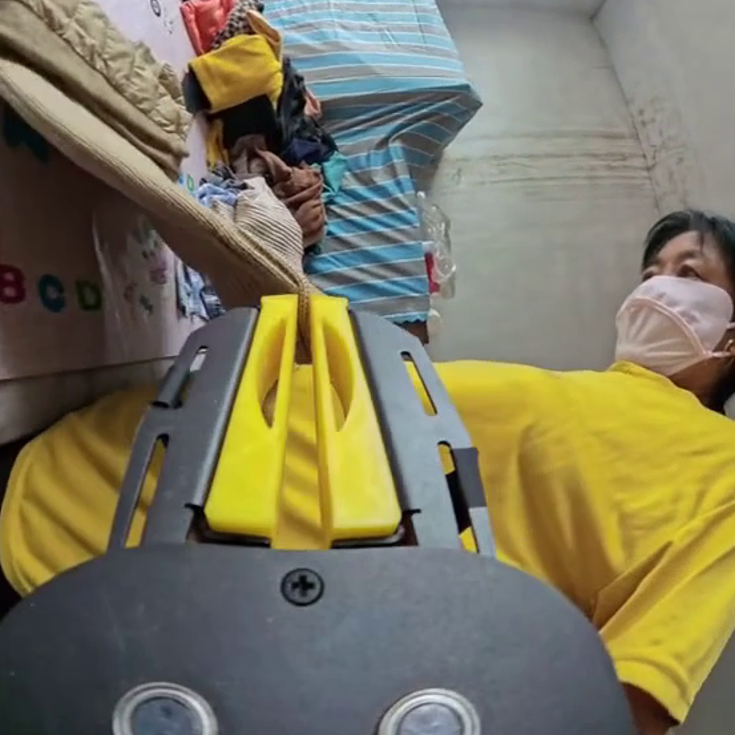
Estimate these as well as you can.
**Question:** Does the gap between the lens and pixel (473, 285) exceed 1 m? Reply YES or NO.
**Answer:** YES

**Question:** Can you tell how far pixel (246, 505) is from the camera? Report lengths in metres.
**Answer:** The depth is 0.07 m.

**Question:** Tell me how far into the scene pixel (519, 81) sits, measured from the camera. Report lengths in metres.
**Answer:** Maybe 1.95 m.

**Question:** Based on this photo, what's the distance between pixel (188, 556) and pixel (473, 285)? Report lengths in metres.
**Answer:** 2.23 m or so.

